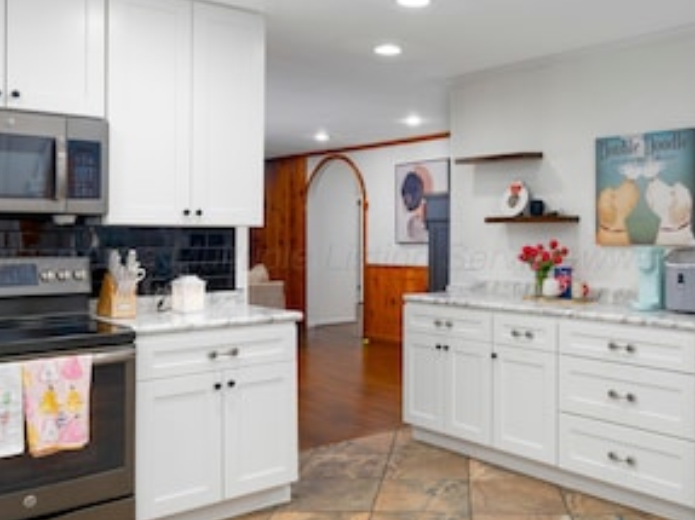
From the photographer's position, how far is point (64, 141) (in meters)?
3.25

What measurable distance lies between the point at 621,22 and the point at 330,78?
86.2 inches

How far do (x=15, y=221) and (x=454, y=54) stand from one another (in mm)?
2523

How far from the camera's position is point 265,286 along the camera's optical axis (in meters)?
8.01

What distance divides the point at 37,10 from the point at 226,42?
82 cm

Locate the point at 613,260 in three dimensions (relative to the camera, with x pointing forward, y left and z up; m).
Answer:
(4.15, -1.51, 0.00)

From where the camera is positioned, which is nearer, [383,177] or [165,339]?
[165,339]

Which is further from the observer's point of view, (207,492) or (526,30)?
(526,30)

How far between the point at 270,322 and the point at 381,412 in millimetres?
2137

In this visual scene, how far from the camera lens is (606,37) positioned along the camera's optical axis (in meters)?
3.98

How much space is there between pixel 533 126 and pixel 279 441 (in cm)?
247

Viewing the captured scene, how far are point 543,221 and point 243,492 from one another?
2.29 meters

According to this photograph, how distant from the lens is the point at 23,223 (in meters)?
3.43

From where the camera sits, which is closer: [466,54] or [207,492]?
[207,492]

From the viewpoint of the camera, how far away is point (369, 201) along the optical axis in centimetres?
920

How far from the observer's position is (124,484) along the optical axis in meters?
3.06

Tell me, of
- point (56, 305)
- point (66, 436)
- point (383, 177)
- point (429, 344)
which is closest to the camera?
point (66, 436)

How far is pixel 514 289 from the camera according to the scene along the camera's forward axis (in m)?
4.74

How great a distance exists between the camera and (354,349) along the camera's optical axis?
8215 mm

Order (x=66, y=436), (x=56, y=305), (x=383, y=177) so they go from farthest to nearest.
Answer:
1. (x=383, y=177)
2. (x=56, y=305)
3. (x=66, y=436)

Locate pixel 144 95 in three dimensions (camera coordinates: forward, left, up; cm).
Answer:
(350, 87, 72)

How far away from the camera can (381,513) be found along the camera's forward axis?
343 cm

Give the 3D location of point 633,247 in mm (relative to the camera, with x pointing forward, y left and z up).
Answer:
(4041, -1585, 66)
